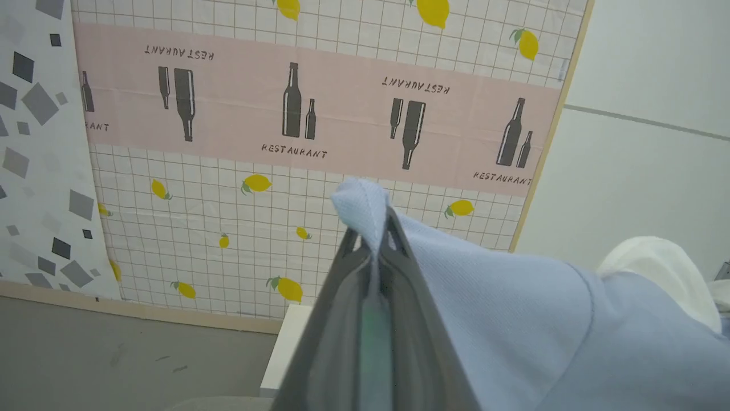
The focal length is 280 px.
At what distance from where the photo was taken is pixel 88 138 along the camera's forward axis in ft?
2.368

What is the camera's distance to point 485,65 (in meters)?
0.695

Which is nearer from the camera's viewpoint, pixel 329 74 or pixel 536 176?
pixel 329 74

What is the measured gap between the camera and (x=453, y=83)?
707 millimetres

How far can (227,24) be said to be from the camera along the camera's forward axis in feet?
2.109

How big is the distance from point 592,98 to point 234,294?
1.358m

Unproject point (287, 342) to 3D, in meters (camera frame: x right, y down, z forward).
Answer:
(-0.225, 0.427, 0.792)

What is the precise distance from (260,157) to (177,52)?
314 mm

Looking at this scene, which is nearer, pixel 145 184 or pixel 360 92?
pixel 360 92

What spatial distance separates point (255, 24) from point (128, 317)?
1.070 meters

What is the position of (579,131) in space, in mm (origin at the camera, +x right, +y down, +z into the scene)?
(745, -218, 943)

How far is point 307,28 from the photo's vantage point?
65.3 cm

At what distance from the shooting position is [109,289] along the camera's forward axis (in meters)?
0.896

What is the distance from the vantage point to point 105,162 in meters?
0.746

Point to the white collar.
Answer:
[656, 268]

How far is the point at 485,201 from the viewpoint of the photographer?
2.684 feet

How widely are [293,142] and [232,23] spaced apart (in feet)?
1.004

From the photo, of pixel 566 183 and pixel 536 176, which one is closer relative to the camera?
pixel 536 176

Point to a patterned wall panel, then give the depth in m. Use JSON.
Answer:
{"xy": [319, 115], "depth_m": 0.721}
